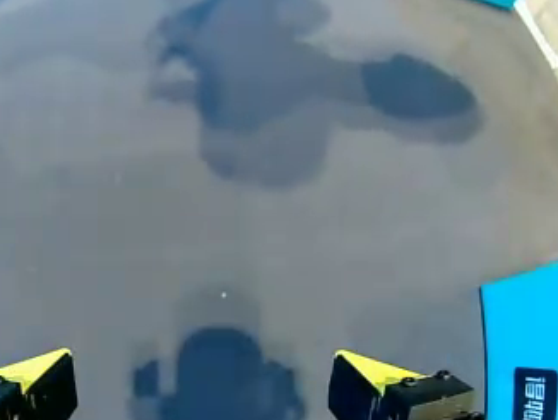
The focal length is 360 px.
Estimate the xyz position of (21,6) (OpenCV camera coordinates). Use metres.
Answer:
(-0.320, -0.282, 0.329)

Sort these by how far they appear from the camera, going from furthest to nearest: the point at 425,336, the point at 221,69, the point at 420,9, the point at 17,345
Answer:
the point at 420,9 → the point at 221,69 → the point at 425,336 → the point at 17,345

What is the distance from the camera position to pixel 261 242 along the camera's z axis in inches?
11.36

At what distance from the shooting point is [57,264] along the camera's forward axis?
25.5 centimetres

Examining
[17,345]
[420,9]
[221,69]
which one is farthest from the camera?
[420,9]

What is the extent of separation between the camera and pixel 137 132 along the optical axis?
0.981 ft

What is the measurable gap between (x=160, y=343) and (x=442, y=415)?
9.04 inches

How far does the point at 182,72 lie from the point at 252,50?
7.6 centimetres

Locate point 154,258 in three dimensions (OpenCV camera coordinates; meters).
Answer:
(-0.097, 0.038, 0.271)

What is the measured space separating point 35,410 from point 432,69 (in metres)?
0.45

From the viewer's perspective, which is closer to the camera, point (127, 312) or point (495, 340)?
point (127, 312)

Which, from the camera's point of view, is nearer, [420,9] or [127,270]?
[127,270]

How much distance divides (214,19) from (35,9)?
0.788ft

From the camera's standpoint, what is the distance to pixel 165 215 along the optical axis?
282 mm

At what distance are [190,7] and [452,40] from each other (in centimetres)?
33.5

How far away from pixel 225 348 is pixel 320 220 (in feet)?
0.43

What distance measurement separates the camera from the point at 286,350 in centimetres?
26.7

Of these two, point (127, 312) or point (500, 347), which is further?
point (500, 347)

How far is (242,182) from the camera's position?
0.30m

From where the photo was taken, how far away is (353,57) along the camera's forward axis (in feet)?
1.19

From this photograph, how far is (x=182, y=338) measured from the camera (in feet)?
0.84

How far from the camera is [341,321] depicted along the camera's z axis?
28.1 centimetres

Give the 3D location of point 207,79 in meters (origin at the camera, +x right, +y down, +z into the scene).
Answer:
(-0.064, -0.126, 0.326)
